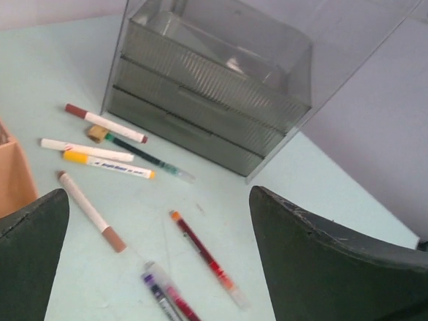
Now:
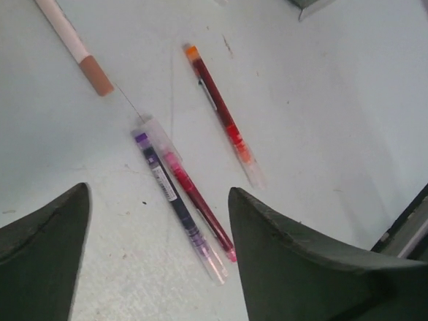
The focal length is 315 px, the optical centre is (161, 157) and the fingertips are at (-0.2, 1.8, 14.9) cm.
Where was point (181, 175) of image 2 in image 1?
[181, 304]
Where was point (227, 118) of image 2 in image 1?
[209, 257]
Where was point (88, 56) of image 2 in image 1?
[107, 227]
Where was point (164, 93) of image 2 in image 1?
[161, 245]
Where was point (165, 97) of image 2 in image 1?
[162, 248]
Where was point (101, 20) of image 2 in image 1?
[114, 204]
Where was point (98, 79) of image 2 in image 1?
[115, 241]
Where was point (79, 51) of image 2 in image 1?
[102, 225]
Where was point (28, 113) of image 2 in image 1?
[70, 270]
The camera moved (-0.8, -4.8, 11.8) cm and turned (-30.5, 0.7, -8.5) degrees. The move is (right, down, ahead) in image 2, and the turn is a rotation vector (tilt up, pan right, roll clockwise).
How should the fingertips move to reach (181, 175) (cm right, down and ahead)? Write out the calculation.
In image 1: (181, 304)
Lens distortion: small
Without the rotation = (181, 304) rotated by (30.5, -0.7, 8.5) degrees = (167, 128)
Disparity in y = 128 − 175 = -47 px
Pixels from centre = 128 − 157 = -29 px
Depth = (focal length × move down − pixels from centre × move ahead) / disparity = (315 × (-4.8) − (-29) × 11.8) / (-47) = (-1512 − (-342.2)) / (-47) = -1169.8 / (-47) = 24.9 cm
Right of the camera = (x − centre x) × depth / focal length = (181 − 161) × 24.9 / 315 = 1.6 cm
Down from the camera = (y − centre y) × depth / focal length = (175 − 157) × 24.9 / 315 = 1.4 cm
Offset = (right, down, depth) − fingertips = (1.6, 1.4, 24.9) − (-0.2, 1.8, 14.9) = (1.8, -0.4, 10.0) cm
Between the fingers? no
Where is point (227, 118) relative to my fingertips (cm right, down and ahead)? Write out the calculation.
In image 1: (209, 257)
Lens distortion: small
Without the rotation = (209, 257) rotated by (30.5, -0.7, 8.5) degrees = (201, 91)
Disparity in y = 91 − 118 = -27 px
Pixels from centre = 91 − 157 = -66 px
Depth = (focal length × move down − pixels from centre × move ahead) / disparity = (315 × (-4.8) − (-66) × 11.8) / (-27) = (-1512 − (-778.8)) / (-27) = -733.2 / (-27) = 27.2 cm
Right of the camera = (x − centre x) × depth / focal length = (227 − 161) × 27.2 / 315 = 5.7 cm
Down from the camera = (y − centre y) × depth / focal length = (118 − 157) × 27.2 / 315 = -3.4 cm
Offset = (right, down, depth) − fingertips = (5.7, -3.4, 27.2) − (-0.2, 1.8, 14.9) = (5.9, -5.2, 12.3) cm
Between the fingers? no
